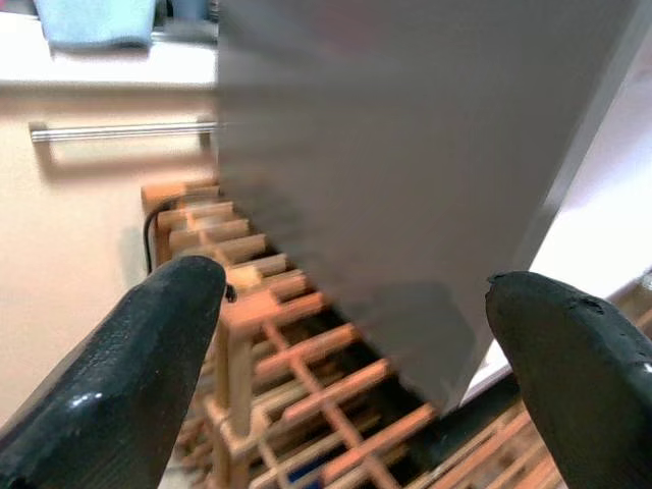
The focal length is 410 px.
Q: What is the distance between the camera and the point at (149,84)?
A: 469 mm
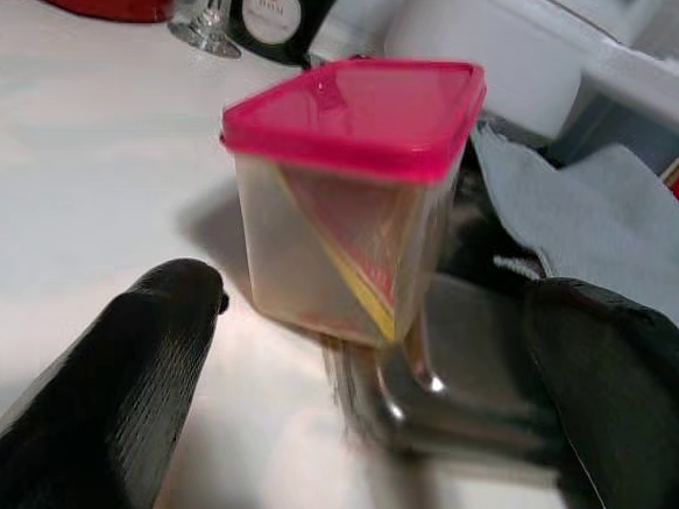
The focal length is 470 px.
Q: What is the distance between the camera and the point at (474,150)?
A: 276 mm
